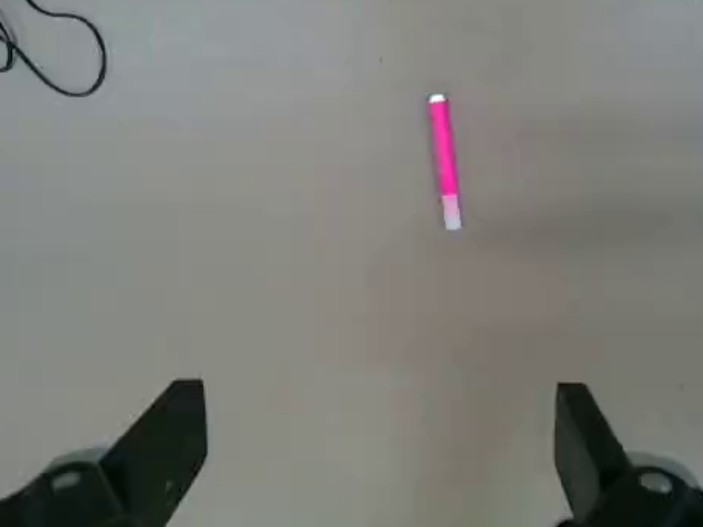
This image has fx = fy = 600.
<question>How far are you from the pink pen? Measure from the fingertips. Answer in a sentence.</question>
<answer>I'd put it at 437 mm.</answer>
